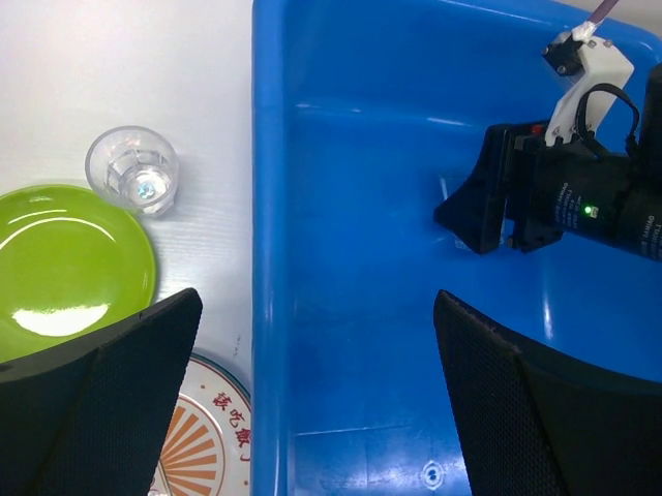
### Give me the side offset to the orange-patterned plate at [205, 454], measured from the fingertips. Measure in metres.
0.101m to the left

### How far in front of the end effector tip, along its axis, is the lime-green plate at [77, 257], in metres?
Roughly 0.127m

### lateral delta fingertips to the lime-green plate at [77, 257]
Measure in metres.
0.209m to the left

